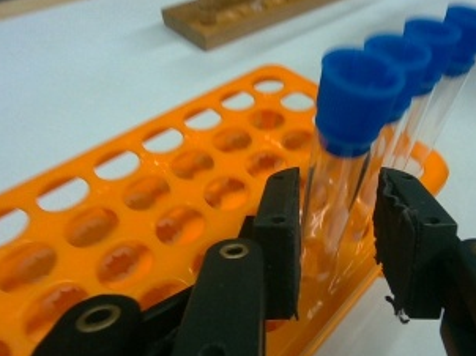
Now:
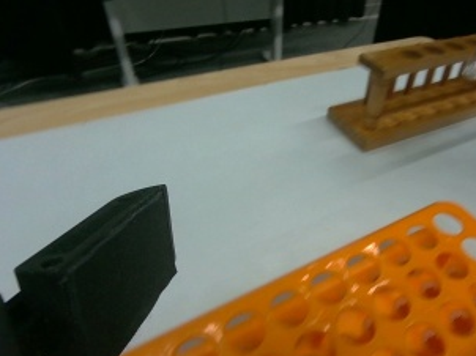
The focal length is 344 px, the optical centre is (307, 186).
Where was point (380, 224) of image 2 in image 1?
hidden
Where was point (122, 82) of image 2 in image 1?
out of view
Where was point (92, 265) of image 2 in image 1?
on the gripper
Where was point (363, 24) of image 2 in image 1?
out of view
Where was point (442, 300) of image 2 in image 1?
[251, 150]
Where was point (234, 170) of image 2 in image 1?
[45, 90]
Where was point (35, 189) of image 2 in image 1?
out of view
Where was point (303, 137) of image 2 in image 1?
[135, 46]
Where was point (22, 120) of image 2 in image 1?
out of view
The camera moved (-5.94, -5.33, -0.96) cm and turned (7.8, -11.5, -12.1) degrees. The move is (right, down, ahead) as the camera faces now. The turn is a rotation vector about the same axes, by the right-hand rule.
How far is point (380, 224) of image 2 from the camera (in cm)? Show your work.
Same point in image 1: hidden, so can't triangulate
Estimated depth ≈ 27.0 cm
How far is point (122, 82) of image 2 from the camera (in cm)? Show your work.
Same point in image 1: out of view, so can't triangulate
Estimated depth ≈ 165.6 cm
